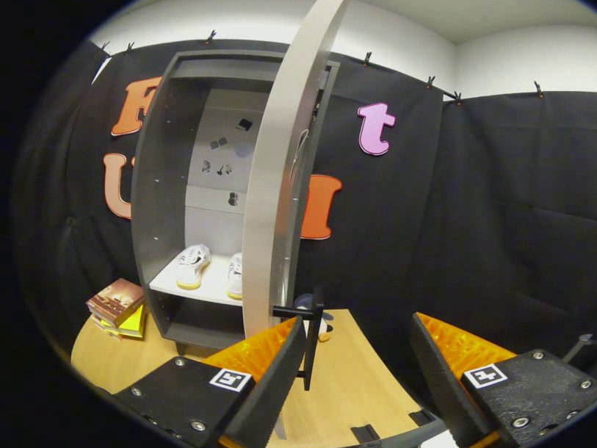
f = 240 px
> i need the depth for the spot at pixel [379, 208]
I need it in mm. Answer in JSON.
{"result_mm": 966}
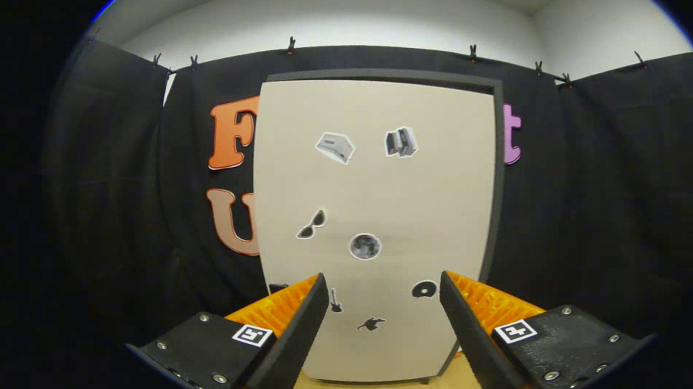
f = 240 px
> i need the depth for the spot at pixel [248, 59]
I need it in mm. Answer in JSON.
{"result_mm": 753}
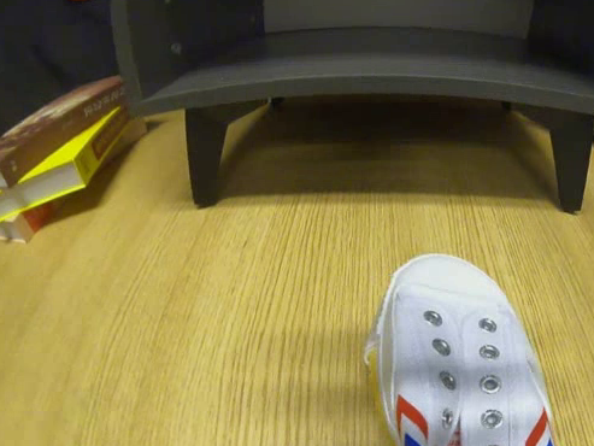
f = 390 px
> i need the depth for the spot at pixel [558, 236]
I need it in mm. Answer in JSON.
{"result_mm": 239}
